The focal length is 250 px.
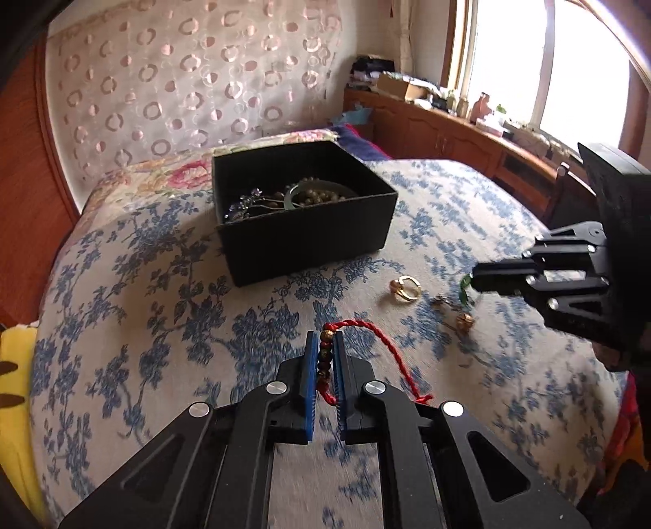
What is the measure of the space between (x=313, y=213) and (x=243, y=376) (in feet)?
0.358

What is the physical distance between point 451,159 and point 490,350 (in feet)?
4.829

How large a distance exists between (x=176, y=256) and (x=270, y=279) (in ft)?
0.310

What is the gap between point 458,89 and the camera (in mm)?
1354

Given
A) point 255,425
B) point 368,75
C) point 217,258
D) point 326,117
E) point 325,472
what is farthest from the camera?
point 326,117

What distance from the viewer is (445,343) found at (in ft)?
0.511

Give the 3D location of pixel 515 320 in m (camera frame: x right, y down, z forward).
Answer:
(0.165, 0.038, 0.169)

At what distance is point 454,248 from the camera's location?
0.737 ft

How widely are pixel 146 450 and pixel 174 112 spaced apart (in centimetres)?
209.2

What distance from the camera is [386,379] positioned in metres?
0.138

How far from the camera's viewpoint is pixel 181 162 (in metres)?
1.000

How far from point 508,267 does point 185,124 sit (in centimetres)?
210.1

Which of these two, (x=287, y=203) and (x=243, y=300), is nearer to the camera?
(x=243, y=300)

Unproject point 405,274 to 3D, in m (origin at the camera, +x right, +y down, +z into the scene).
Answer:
(0.065, -0.002, 0.197)

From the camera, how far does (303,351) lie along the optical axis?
0.148 metres

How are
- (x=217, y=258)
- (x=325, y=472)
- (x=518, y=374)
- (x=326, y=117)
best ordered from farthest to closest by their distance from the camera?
(x=326, y=117)
(x=217, y=258)
(x=518, y=374)
(x=325, y=472)

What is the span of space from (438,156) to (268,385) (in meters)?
1.642

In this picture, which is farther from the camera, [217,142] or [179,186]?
[217,142]

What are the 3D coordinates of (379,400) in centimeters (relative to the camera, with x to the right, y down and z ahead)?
(1.8, 4.0, 7.2)

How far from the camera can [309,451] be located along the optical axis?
109mm

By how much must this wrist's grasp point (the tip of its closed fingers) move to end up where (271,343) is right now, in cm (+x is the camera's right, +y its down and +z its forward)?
(-3.3, 0.7, 2.0)

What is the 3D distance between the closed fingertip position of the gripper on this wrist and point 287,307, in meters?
0.048

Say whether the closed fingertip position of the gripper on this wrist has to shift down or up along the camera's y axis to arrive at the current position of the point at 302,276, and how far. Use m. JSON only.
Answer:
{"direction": "up", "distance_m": 0.035}

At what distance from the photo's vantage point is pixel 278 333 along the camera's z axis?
0.511ft

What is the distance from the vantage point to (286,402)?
0.250 ft

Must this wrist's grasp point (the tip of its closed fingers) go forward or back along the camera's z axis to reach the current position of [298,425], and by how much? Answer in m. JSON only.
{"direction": "back", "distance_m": 0.064}
